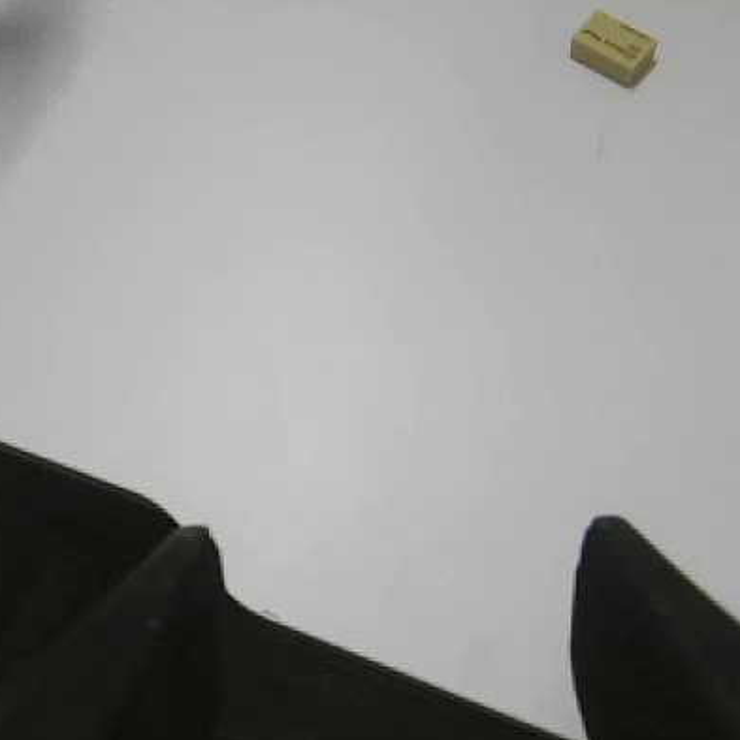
Find the depth of the yellow eraser block at pixel (607, 44).
39.7 centimetres
Would you mind estimating how wide the yellow eraser block at pixel (607, 44) is?
2.2 centimetres
Let me know the length of the yellow eraser block at pixel (607, 44).
3.5 centimetres
